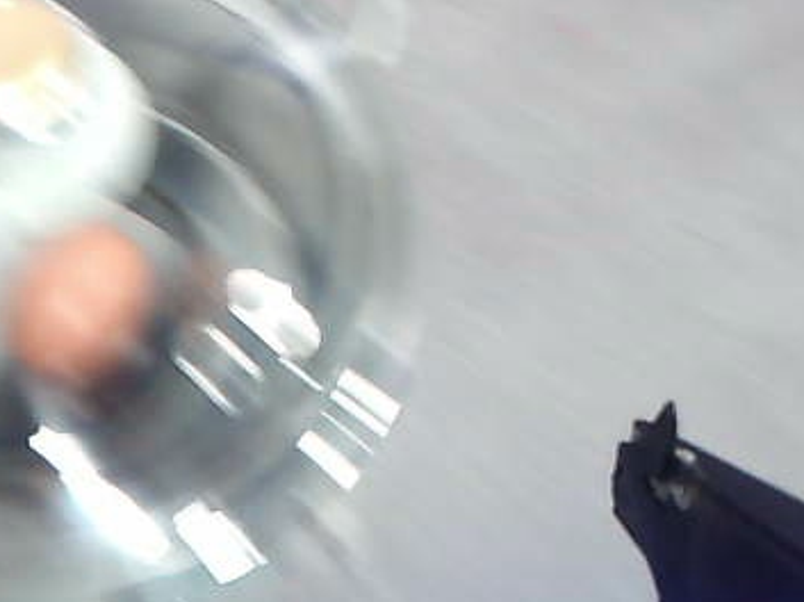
Q: With respect to the gripper, is the egg located at (78, 302) located on the left or on the right?
A: left
Q: How far does the hand have to reach forward to get level with the egg located at (78, 302)? (Unit: metres) Round it. Leave out the unit.
A: 0.17
